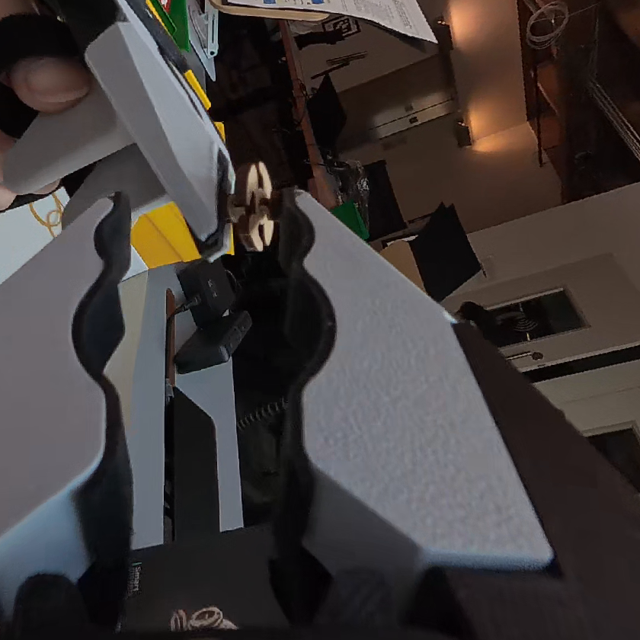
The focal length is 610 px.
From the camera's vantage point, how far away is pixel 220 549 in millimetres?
431

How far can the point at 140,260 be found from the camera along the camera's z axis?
0.550 m

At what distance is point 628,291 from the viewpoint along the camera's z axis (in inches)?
201.03

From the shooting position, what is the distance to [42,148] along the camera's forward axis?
16.2cm

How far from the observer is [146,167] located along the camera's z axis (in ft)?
0.602

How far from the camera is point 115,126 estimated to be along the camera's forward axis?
15.2cm

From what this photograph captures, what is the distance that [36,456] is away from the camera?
0.071m
